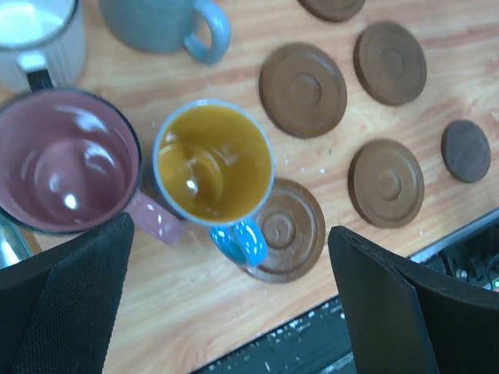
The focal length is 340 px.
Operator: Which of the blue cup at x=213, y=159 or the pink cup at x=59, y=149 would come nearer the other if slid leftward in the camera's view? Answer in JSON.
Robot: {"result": "the blue cup"}
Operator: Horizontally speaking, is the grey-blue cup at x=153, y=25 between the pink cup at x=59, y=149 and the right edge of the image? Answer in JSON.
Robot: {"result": "yes"}
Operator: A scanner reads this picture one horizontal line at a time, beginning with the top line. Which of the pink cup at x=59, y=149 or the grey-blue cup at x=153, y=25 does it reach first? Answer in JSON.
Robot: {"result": "the grey-blue cup"}
